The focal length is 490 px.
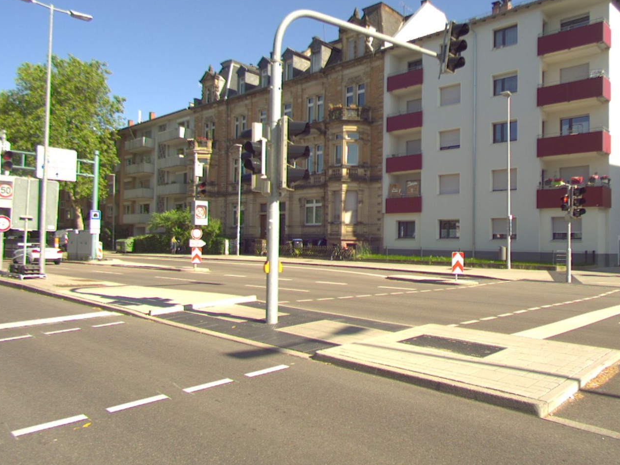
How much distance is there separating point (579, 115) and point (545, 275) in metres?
10.8

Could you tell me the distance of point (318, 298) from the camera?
38.9 feet

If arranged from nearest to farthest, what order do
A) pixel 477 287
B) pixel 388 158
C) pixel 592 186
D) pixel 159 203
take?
pixel 477 287 < pixel 592 186 < pixel 388 158 < pixel 159 203

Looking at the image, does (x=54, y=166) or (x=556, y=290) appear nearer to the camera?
(x=556, y=290)

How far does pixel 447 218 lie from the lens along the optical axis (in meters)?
29.8

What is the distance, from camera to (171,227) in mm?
47801

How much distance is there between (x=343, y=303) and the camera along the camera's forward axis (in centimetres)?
1099

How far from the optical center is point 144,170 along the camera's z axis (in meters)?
56.9

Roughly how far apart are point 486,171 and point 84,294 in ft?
74.5

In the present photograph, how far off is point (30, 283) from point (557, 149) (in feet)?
78.5

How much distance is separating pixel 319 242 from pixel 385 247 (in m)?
6.58

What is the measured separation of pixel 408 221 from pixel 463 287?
16.6 metres

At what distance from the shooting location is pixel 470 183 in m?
28.7

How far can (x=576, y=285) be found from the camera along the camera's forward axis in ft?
53.1

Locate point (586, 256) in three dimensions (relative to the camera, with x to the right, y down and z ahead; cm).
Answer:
(1395, 121, 2353)

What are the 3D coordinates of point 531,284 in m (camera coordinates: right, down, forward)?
(7.88, 1.82, 16.79)

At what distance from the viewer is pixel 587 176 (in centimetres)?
2504

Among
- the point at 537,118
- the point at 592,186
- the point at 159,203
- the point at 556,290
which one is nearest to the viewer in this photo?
the point at 556,290

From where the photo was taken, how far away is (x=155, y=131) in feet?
189

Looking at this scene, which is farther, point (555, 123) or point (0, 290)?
point (555, 123)

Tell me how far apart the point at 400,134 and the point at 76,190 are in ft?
119

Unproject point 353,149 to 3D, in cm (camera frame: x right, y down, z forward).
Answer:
(318, -582, 3551)

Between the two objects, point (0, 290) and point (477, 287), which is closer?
point (0, 290)
